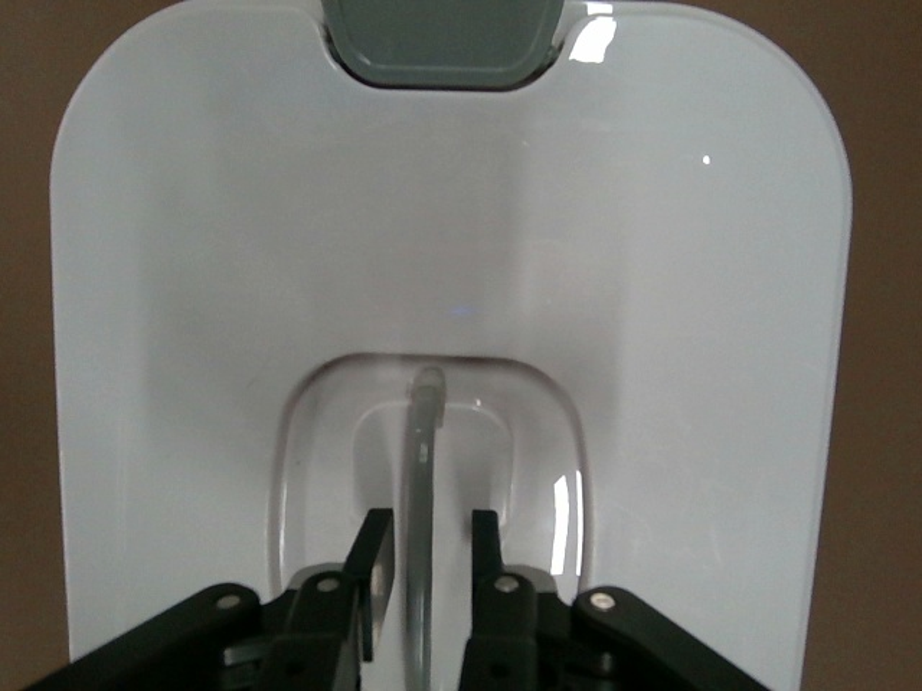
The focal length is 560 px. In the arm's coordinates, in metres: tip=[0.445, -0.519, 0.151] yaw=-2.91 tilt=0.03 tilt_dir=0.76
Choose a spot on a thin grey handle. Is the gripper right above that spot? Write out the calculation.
Thin grey handle: at (422, 491)
Where the gripper would land: (430, 562)
Gap right in the image ≈ -0.002 m
Gap up in the image ≈ 0.023 m
Image right, in the arm's axes = (cos(yaw), sin(yaw)) = (cos(-2.91), sin(-2.91)) = (-0.973, -0.230)
Image up, in the arm's axes = (-sin(yaw), cos(yaw)) = (0.230, -0.973)
Move = gap right * image right + gap up * image up = -0.002 * (-0.973, -0.230) + 0.023 * (0.230, -0.973) = (0.007, -0.022) m
New position = tip + move = (0.445, -0.519) + (0.007, -0.022) = (0.452, -0.541) m
Distance to move = sqrt(0.007^2 + (-0.022)^2) = 0.023 m
Lined up (within 0.02 m)? 0.023 >= 0.02, so no
